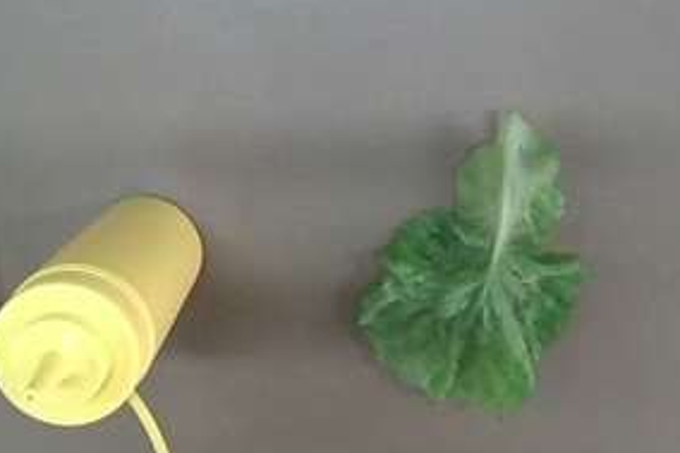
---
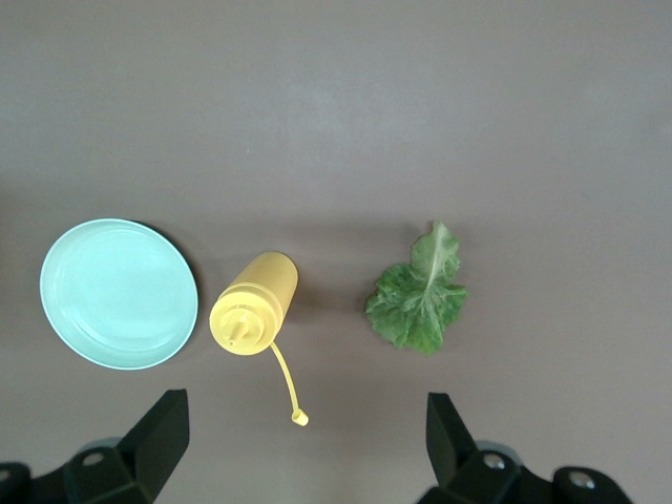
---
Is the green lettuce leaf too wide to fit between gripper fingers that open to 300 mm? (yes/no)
no
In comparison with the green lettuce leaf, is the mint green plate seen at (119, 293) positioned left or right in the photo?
left
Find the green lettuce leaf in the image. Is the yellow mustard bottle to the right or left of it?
left
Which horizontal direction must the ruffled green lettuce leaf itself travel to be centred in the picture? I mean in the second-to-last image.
left
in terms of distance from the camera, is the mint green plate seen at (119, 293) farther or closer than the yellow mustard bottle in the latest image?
farther
